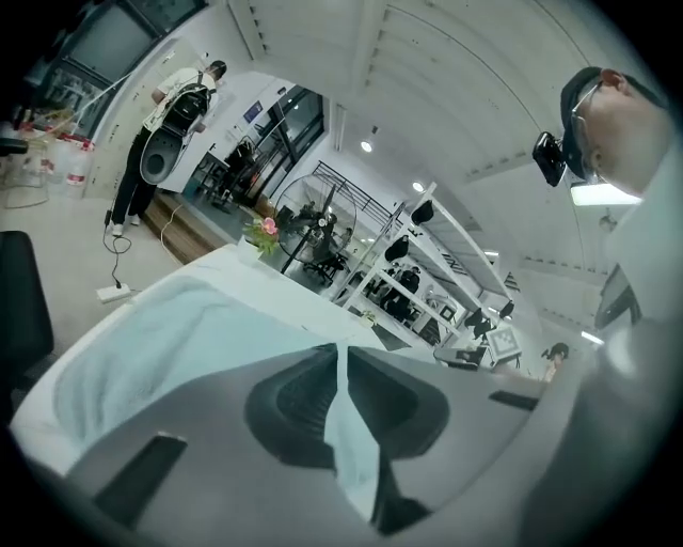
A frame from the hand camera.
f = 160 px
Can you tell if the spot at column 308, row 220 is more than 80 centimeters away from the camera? Yes.
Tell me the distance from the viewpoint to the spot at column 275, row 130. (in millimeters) I'd estimate 3506 millimeters.
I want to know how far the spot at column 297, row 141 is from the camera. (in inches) The camera is 186.1 inches from the spot at column 297, row 141.
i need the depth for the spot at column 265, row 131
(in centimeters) Maybe 325.8 centimeters.
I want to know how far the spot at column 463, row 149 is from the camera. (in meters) The depth is 1.430 meters.
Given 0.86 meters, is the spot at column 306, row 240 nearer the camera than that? No.
